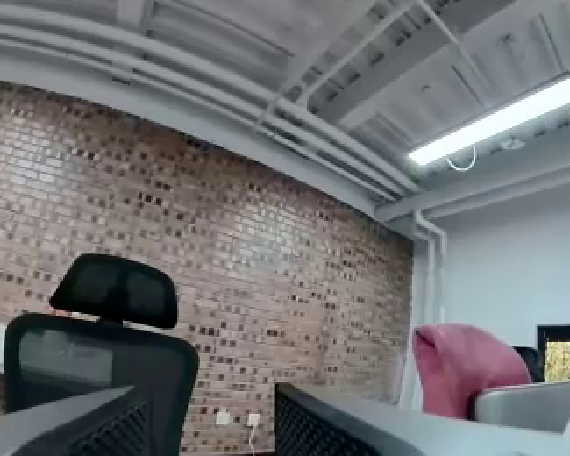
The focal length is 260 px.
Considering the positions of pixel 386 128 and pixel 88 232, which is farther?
pixel 386 128

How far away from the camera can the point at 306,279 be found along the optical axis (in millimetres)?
2191

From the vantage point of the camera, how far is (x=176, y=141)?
70.44 inches

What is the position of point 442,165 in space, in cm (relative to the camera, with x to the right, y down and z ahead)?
(178.1, -70.7, 291.0)

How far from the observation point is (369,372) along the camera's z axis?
7.971 ft

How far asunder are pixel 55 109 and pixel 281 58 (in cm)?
165.7

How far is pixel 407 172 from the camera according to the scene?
10.192ft

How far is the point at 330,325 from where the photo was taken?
7.378 feet

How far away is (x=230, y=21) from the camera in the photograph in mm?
1572

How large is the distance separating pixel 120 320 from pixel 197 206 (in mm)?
1241

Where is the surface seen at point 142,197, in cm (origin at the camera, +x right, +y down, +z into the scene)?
(-90.3, -21.9, 154.9)

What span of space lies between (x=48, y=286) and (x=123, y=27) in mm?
1665

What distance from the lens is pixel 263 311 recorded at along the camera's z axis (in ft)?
6.197

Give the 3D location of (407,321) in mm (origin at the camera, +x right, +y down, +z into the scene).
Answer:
(1470, 1049, 2986)

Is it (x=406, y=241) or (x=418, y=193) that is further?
(x=406, y=241)

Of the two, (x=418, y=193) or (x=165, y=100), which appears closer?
(x=165, y=100)

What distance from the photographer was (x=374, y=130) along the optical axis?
254.3 centimetres

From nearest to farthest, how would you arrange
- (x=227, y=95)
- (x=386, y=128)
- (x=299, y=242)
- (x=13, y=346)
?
(x=13, y=346), (x=227, y=95), (x=299, y=242), (x=386, y=128)

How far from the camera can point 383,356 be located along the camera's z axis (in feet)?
8.526

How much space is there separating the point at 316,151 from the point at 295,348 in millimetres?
1654

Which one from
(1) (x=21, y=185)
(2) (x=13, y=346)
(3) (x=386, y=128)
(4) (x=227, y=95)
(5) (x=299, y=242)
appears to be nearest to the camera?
(2) (x=13, y=346)

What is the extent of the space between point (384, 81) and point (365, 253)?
159.6 centimetres

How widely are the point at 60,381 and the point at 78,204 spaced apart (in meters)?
1.267
